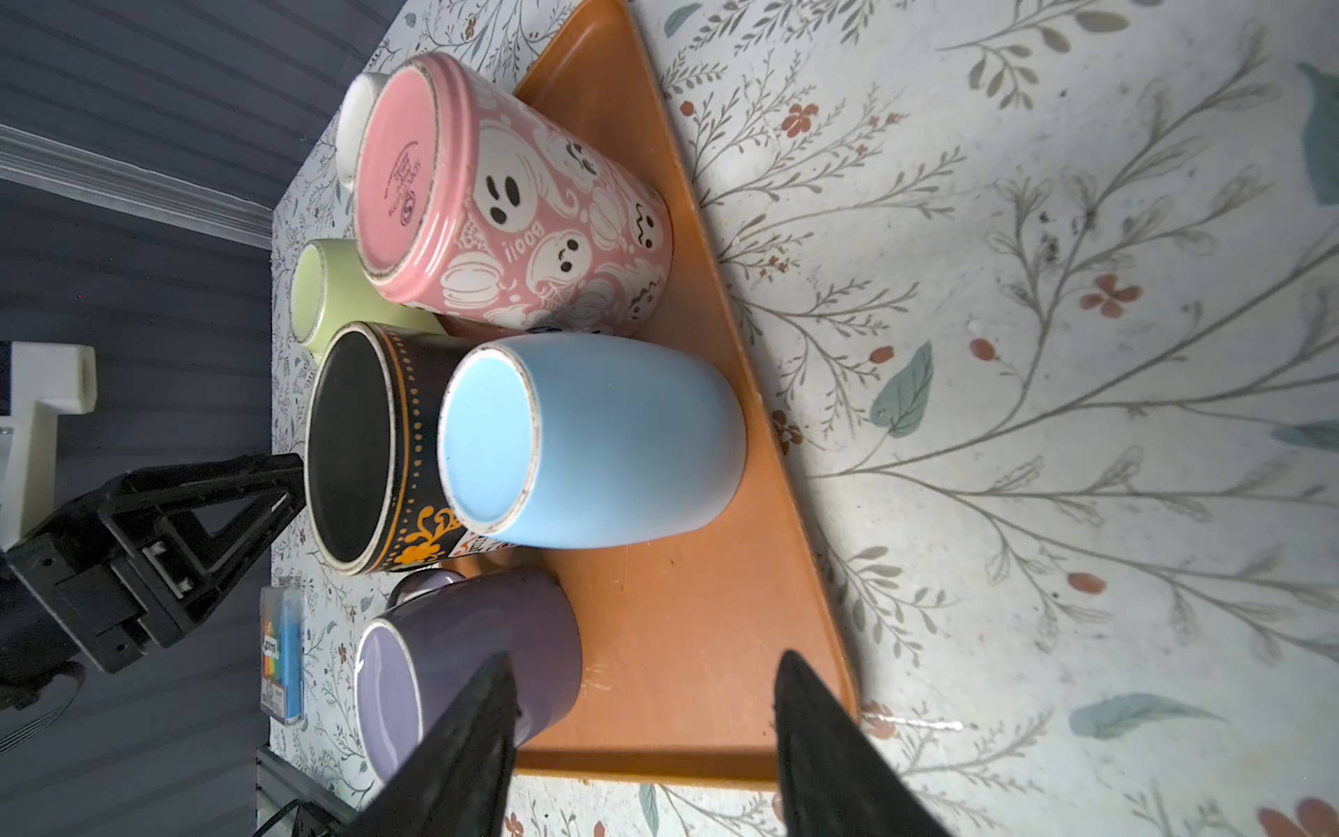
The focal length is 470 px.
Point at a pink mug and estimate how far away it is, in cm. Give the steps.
Pixel: (509, 231)
Opposite edges: (446, 314), (561, 130)
Span in pixels = √((561 - 446)² + (314 - 130)²) = 217 px
True span ≈ 8.1 cm
Distance from the camera = focal length × true span / span in pixels = 470 × 8.1 / 217 = 17.5 cm
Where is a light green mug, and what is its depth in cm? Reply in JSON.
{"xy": [332, 294], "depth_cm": 25.9}
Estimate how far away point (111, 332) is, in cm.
61.8
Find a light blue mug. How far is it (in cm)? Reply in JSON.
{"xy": [588, 428], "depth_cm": 14.3}
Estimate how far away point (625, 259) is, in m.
0.211
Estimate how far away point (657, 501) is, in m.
0.167
